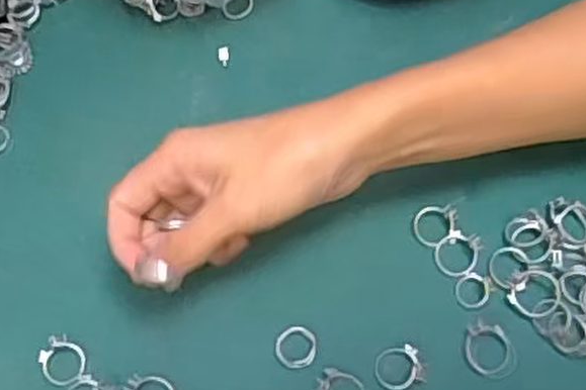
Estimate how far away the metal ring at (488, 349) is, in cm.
37.5
